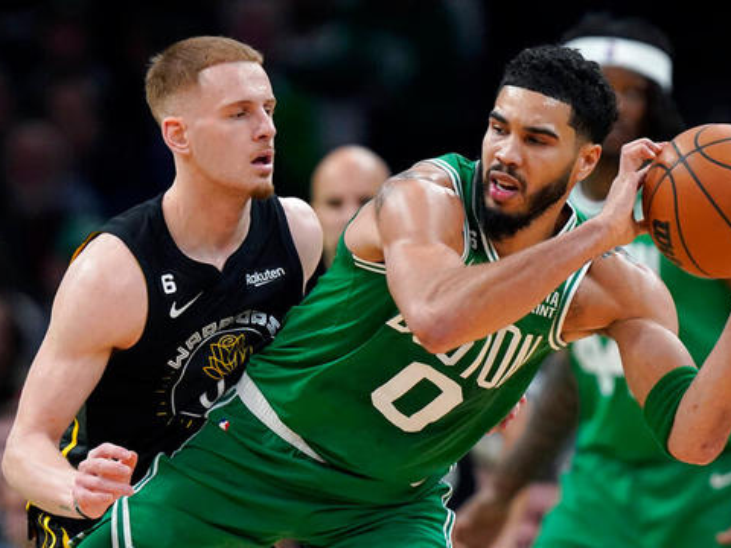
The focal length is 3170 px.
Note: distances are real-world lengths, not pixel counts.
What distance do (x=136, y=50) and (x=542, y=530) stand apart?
37.7 ft

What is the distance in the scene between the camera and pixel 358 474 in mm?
9579

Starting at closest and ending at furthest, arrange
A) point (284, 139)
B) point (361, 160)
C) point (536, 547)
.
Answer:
point (536, 547)
point (361, 160)
point (284, 139)

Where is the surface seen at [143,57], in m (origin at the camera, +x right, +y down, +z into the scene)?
(-1.60, -1.57, 22.95)

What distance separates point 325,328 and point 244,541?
2.28 feet

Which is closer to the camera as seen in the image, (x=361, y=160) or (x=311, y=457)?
(x=311, y=457)

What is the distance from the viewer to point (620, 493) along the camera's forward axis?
11.8m

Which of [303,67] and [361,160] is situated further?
[303,67]

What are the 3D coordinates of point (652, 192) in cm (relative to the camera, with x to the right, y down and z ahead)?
(80, -23, 887)

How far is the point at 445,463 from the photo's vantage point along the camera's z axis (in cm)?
983

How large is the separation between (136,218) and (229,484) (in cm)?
87

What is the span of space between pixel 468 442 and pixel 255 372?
70cm

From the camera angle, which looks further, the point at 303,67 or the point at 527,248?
the point at 303,67

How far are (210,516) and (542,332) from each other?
114 cm

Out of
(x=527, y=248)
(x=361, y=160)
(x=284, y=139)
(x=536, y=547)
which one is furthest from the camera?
(x=284, y=139)

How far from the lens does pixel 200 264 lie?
9742mm

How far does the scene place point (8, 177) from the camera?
2130 cm

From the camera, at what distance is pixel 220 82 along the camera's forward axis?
9.94 meters

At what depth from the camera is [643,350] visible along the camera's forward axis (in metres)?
9.61

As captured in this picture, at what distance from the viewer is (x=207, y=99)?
391 inches

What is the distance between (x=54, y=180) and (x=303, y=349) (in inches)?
469

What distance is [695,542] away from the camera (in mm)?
11735

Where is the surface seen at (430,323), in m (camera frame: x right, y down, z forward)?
(0.17, 0.13, 8.47)
